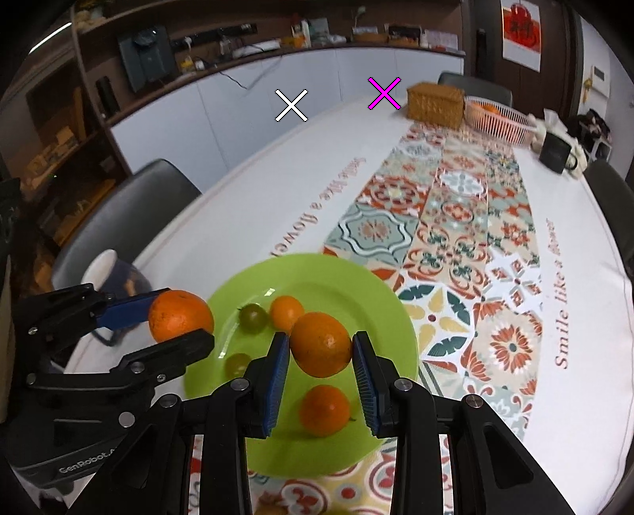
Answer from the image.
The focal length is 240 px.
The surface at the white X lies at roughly 114 centimetres from the camera.
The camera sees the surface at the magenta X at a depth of 135 centimetres.
